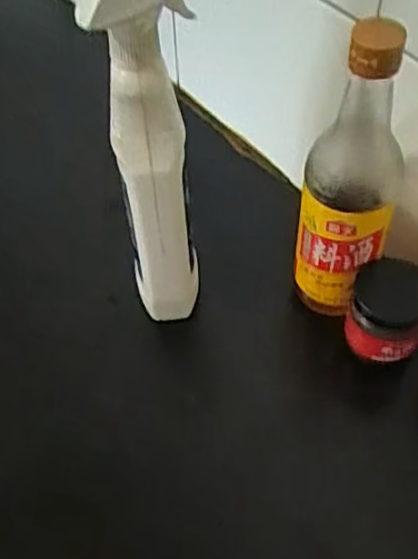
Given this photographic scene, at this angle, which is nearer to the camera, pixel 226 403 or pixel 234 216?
pixel 226 403

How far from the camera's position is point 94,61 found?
84.7 cm

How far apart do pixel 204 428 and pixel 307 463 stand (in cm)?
9.2

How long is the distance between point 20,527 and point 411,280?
0.368 meters

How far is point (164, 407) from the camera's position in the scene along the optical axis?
567mm

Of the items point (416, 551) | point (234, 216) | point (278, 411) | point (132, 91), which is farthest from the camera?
point (234, 216)

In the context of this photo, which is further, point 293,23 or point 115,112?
point 293,23

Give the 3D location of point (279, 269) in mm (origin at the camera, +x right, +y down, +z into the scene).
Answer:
(68, -10, 645)

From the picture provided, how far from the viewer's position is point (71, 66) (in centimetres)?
86.0

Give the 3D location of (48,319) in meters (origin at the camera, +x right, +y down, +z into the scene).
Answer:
(-0.146, 0.036, 0.610)

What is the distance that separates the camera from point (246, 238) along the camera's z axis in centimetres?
64.7

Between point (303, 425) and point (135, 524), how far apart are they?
0.162 m

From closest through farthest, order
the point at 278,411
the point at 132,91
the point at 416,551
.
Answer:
the point at 132,91
the point at 416,551
the point at 278,411

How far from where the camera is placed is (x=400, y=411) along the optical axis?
1.802ft

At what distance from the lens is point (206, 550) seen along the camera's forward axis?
0.528 m

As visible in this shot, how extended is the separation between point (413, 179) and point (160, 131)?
0.630ft

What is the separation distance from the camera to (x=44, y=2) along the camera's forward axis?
860 millimetres

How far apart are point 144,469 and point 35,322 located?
0.168 metres

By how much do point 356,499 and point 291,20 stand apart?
0.392 meters

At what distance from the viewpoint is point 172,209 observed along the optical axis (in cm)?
48.6

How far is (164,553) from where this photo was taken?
0.530 meters

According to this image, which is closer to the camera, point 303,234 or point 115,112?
point 115,112

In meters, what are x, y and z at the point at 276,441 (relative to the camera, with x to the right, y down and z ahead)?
(0.056, 0.134, 0.546)
